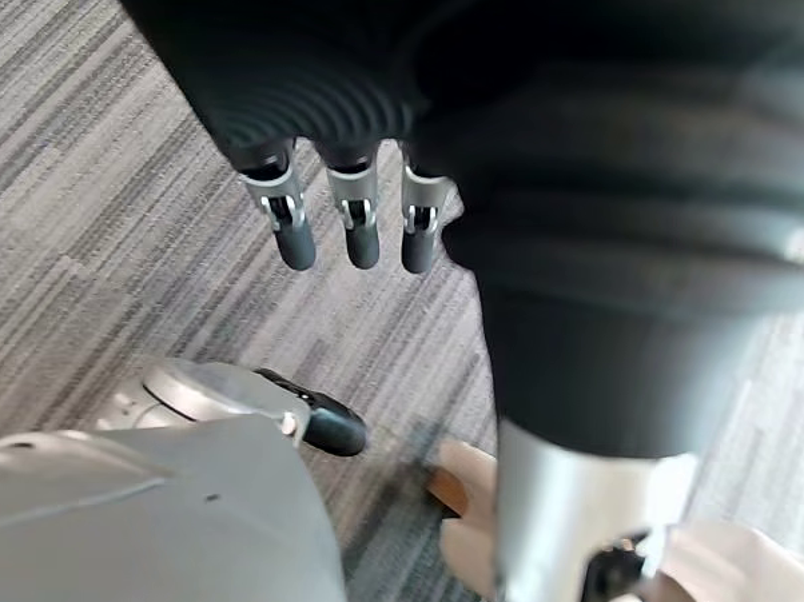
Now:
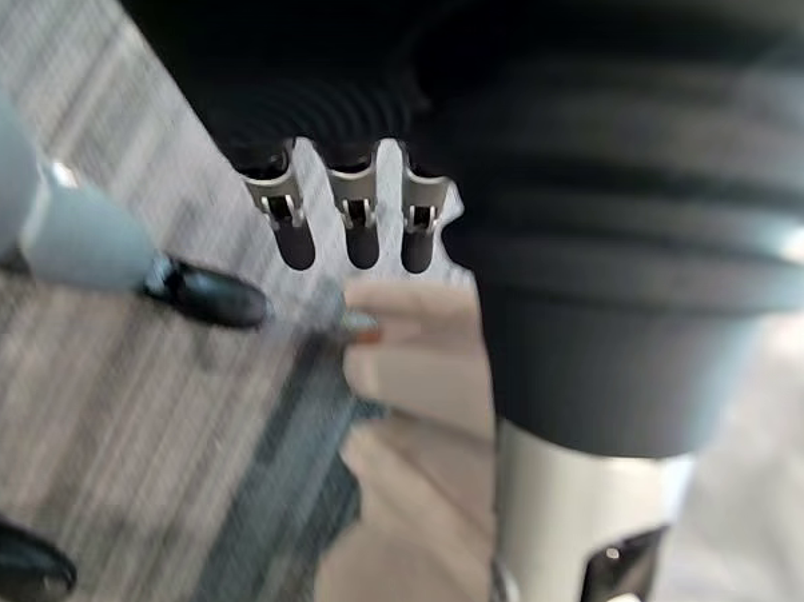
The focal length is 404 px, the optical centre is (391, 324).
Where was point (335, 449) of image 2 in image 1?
[402, 589]
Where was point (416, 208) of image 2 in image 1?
on the gripper
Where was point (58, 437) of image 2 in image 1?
hidden
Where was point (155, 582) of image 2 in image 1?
out of view
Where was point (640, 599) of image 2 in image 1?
on the gripper
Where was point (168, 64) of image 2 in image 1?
on the gripper
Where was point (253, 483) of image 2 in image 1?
out of view
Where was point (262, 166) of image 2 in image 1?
on the gripper
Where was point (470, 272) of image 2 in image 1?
on the gripper
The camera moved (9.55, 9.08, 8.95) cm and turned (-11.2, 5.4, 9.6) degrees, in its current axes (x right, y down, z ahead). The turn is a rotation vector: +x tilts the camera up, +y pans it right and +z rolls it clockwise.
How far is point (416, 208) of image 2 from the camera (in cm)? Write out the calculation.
Same point in image 1: it moves with the camera, so can't triangulate
Depth ≈ 14.4 cm
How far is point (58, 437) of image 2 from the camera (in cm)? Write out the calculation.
Same point in image 1: hidden, so can't triangulate
Depth ≈ 52.3 cm
